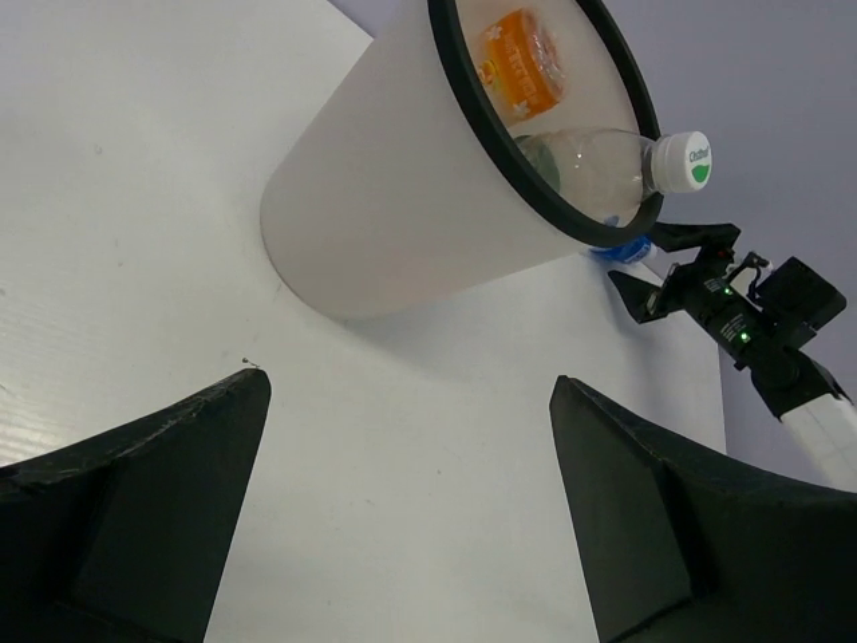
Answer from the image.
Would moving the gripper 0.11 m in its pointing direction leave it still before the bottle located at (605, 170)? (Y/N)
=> Y
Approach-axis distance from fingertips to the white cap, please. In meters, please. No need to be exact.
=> 0.17 m in the pointing direction.
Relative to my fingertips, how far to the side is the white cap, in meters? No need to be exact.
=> Something like 0.14 m right.
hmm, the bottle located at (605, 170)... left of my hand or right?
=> I'm going with right.
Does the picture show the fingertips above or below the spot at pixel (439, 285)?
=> In the picture, the fingertips are below the spot at pixel (439, 285).
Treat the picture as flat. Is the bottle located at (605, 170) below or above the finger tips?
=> In the picture, the bottle located at (605, 170) is above the finger tips.
